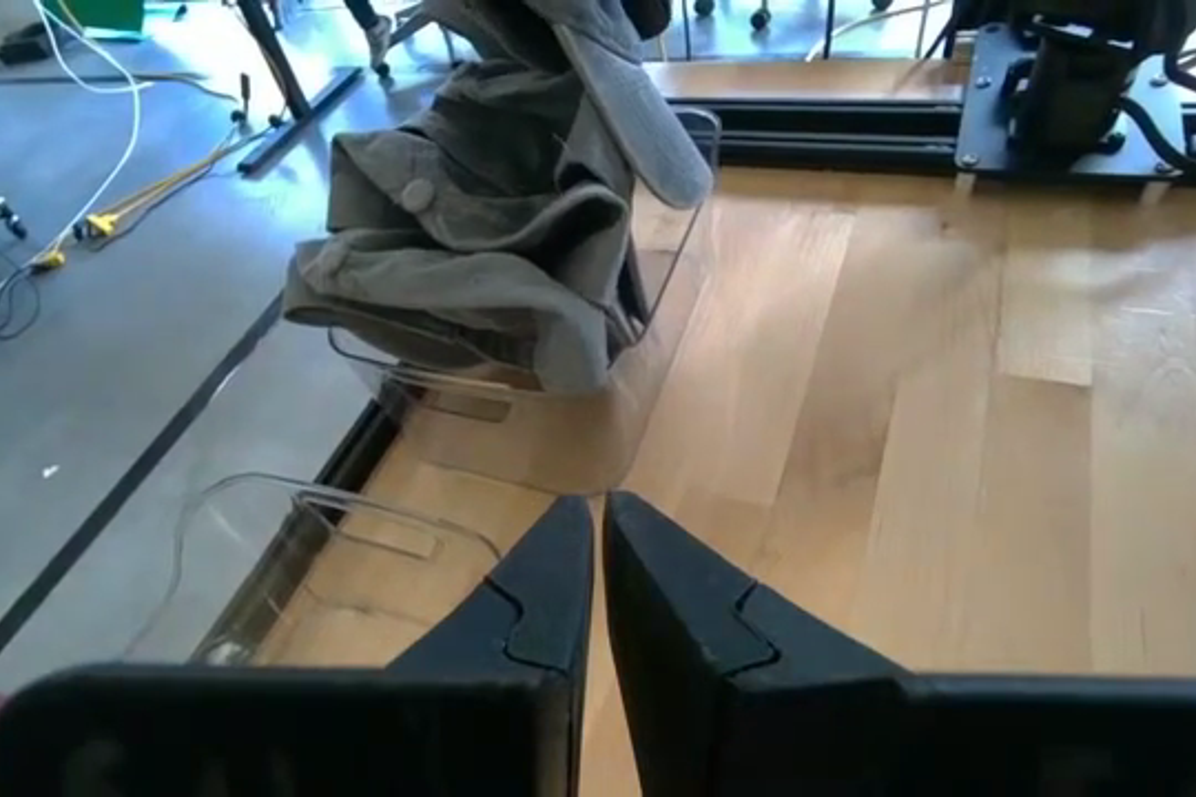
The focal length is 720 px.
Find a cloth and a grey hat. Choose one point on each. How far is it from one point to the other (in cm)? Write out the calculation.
Cloth: pixel (461, 268), depth ≈ 32.2 cm
Grey hat: pixel (605, 74), depth ≈ 30.8 cm
Difference in the image plane ≈ 10.3 cm
Depth difference = 32.2 - 30.8 = 1.4 cm
Total distance = √(difference in the image plane² + depth difference²) = √(10.3² + 1.4²) = 10.4 cm
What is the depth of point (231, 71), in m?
3.472
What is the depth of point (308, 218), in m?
2.530
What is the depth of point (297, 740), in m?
0.034
